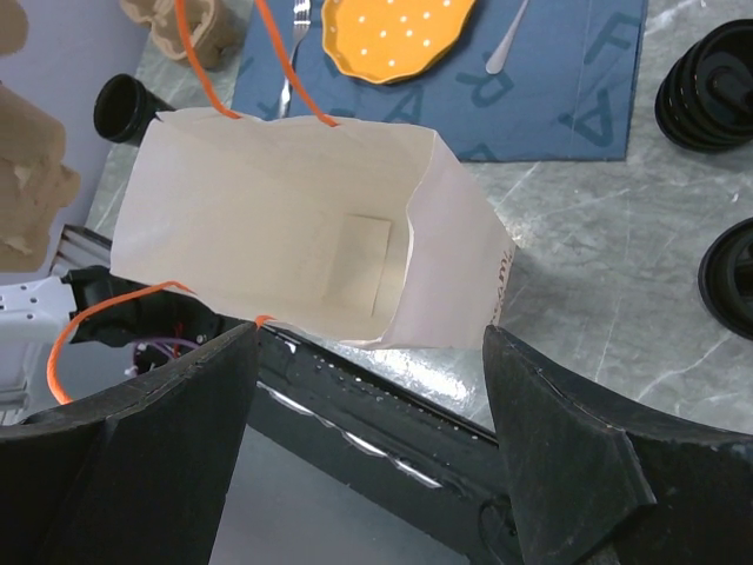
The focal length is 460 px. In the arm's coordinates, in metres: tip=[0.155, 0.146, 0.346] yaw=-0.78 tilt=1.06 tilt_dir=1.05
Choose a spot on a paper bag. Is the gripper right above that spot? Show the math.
Paper bag: pixel (351, 232)
Spot straight below the gripper: (530, 338)
Gap right in the image ≈ -0.202 m
Gap up in the image ≈ 0.126 m
Image right, in the arm's axes = (cos(yaw), sin(yaw)) = (cos(-0.78), sin(-0.78)) = (0.711, -0.703)
Image up, in the arm's axes = (-sin(yaw), cos(yaw)) = (0.703, 0.711)
Move = gap right × image right + gap up × image up = -0.202 × (0.711, -0.703) + 0.126 × (0.703, 0.711) = (-0.055, 0.232) m
New position = tip + move = (0.155, 0.146) + (-0.055, 0.232) = (0.100, 0.378) m
Distance to move = √((-0.055)² + 0.232²) = 0.238 m
Lined up (within 0.02 m)? 0.238 ≥ 0.02, so no
